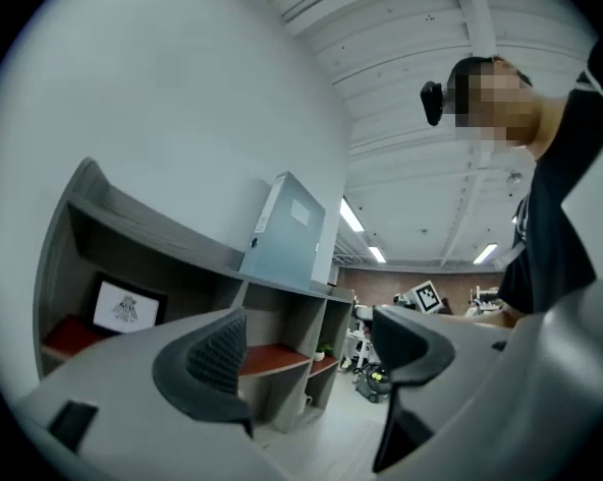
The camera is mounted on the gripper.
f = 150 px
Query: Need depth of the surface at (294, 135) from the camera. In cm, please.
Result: 60.5 centimeters.
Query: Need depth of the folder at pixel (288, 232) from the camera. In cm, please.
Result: 44.7 centimeters.
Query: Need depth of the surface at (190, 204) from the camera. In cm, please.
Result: 32.0 centimeters.
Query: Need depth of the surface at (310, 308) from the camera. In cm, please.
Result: 51.4 centimeters.
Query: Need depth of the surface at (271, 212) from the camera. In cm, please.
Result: 40.4 centimeters.
